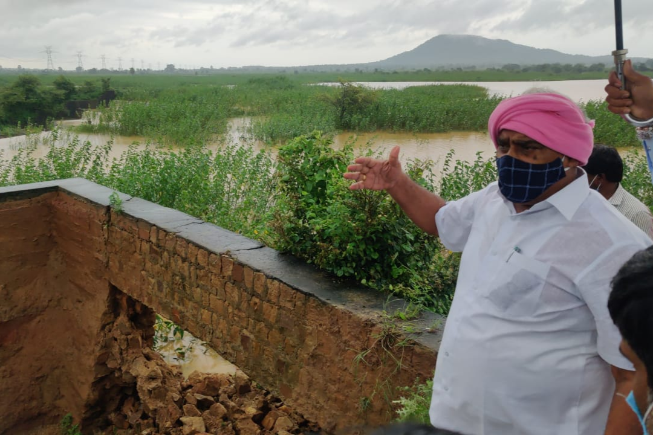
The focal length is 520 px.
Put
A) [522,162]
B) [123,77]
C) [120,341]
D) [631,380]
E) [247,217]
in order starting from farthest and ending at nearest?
[123,77]
[247,217]
[120,341]
[522,162]
[631,380]

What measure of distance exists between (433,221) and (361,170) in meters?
0.34

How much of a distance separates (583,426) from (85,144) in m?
8.21

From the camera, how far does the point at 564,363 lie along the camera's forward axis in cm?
130

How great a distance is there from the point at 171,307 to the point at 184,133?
11049 millimetres

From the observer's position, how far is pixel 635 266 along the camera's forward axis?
1004mm

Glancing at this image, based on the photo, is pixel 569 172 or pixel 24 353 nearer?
pixel 569 172

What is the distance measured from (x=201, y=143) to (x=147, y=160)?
12.4 feet

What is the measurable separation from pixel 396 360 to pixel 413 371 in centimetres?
10

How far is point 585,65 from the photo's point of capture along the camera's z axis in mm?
70625

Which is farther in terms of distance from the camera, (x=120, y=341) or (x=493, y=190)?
(x=120, y=341)

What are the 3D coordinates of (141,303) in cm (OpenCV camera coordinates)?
(-186, 87, 521)

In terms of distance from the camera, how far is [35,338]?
5.72 meters

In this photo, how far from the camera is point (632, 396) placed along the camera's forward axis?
3.30 ft

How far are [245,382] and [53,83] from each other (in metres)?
31.3

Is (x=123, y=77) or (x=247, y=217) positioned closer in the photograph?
(x=247, y=217)

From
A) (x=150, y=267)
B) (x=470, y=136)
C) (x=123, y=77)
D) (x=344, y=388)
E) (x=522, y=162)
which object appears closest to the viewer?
(x=522, y=162)

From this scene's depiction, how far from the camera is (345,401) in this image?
290cm

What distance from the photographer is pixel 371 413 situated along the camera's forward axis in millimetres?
2734

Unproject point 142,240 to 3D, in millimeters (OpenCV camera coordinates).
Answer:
(-1541, 195, 4324)

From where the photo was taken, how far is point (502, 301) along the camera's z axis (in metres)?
1.40

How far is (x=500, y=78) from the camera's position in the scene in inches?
2136

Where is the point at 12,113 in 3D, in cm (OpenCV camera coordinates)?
(-1365, -453, 2245)
